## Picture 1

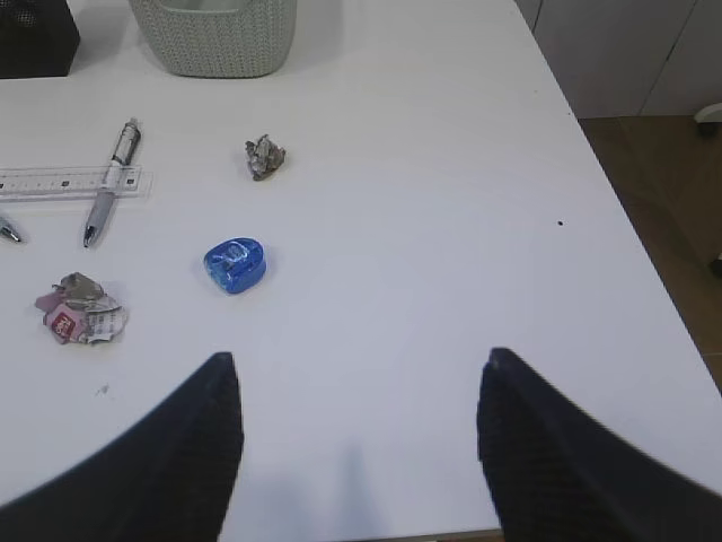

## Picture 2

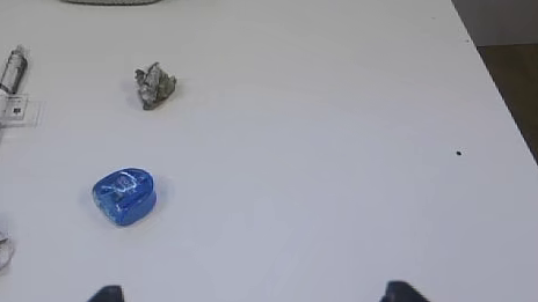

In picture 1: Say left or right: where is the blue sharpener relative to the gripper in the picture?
left
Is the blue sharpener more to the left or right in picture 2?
left
